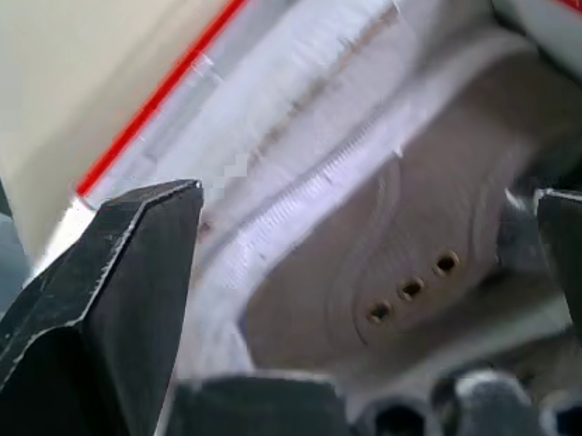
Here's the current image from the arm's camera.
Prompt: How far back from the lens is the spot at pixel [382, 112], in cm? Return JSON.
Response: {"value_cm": 17.6}

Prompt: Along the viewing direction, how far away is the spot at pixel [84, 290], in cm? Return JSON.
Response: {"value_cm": 6.4}

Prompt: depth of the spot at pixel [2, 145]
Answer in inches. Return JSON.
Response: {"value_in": 15.6}

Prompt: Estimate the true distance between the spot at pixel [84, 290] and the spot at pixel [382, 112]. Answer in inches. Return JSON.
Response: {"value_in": 5.2}

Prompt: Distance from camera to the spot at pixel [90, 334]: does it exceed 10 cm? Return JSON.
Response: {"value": false}

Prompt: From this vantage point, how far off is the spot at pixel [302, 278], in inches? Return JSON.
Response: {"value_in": 6.9}

